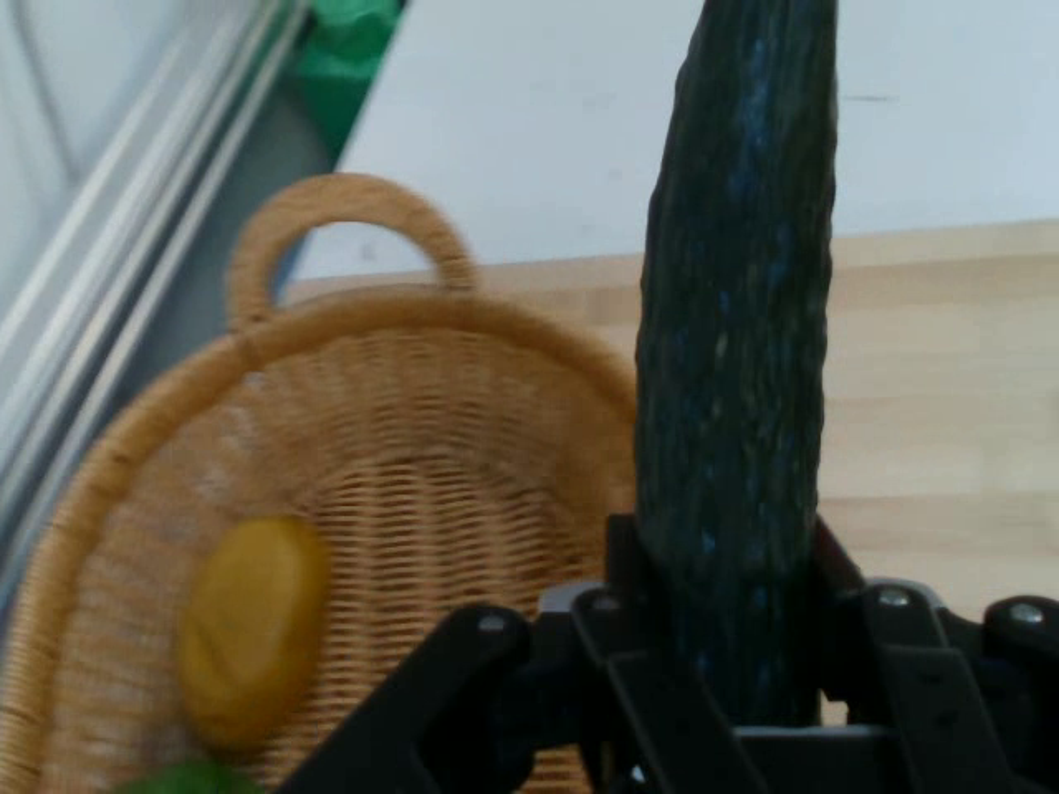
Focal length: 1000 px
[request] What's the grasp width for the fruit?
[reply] 5.4 centimeters
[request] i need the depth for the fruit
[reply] 37.4 centimeters
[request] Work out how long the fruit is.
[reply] 8.8 centimeters
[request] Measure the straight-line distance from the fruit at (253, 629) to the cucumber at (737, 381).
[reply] 27.6 centimeters
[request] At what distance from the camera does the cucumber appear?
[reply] 15.0 centimeters
